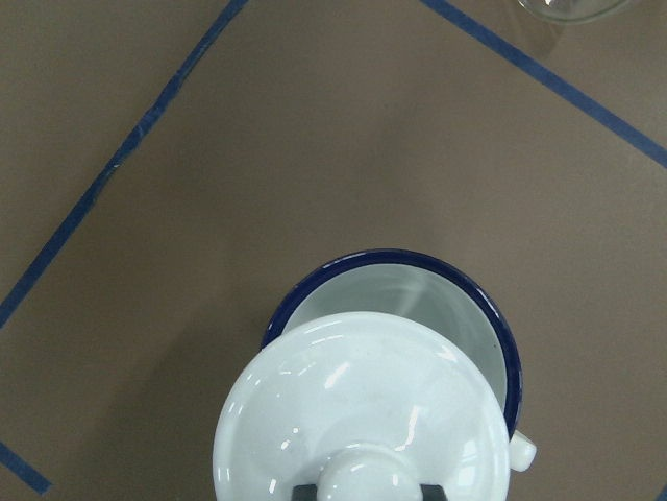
Prompt: 20 centimetres — is the spot at (x=305, y=93) closer than that to the camera? Write 1 for yes and 0 for no.
Response: 0

Prompt: distance from camera to the spot at (x=196, y=364)?
Response: about 30.4 centimetres

Prompt: How far is the spot at (x=13, y=151) from me, looking through this camera?
Response: about 31.9 centimetres

Prompt: Depth reading at the spot at (x=39, y=57)?
Response: about 32.3 centimetres

